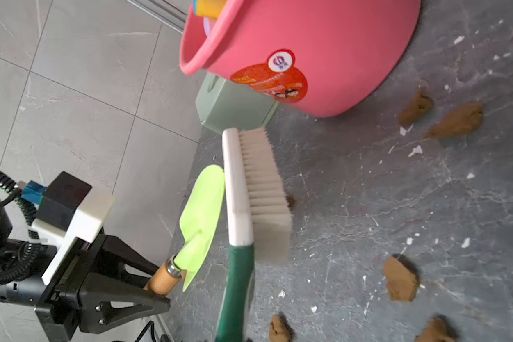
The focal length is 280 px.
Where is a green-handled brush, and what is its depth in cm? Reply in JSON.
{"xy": [259, 215], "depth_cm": 11.9}
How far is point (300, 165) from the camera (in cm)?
36.6
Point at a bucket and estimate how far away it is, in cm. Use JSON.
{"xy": [316, 22], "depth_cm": 22.4}
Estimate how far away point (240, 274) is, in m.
0.101
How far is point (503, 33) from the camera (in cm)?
20.5
